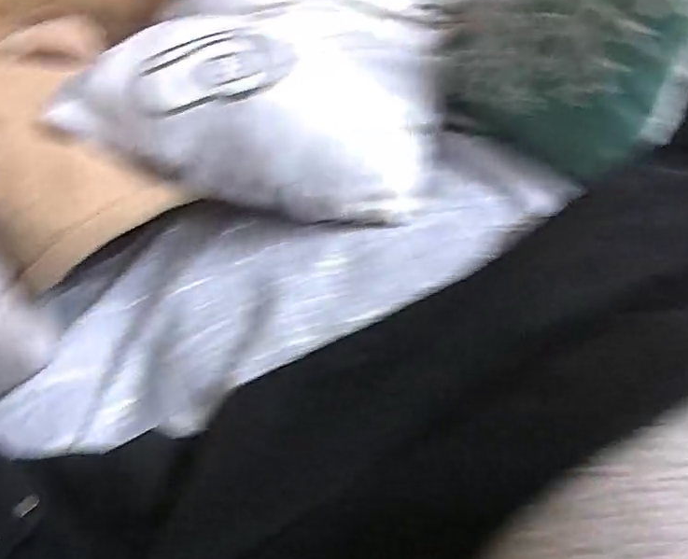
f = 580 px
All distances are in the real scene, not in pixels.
Distance (pixel (584, 47), pixel (283, 398)): 420 millimetres
farther of pixel (584, 47) and pixel (192, 449): pixel (584, 47)
pixel (283, 398) depth estimate: 308 millimetres
distance pixel (329, 186) to pixel (173, 378): 206 millimetres
estimated depth of pixel (173, 378): 454 millimetres
depth at pixel (163, 380): 458 millimetres
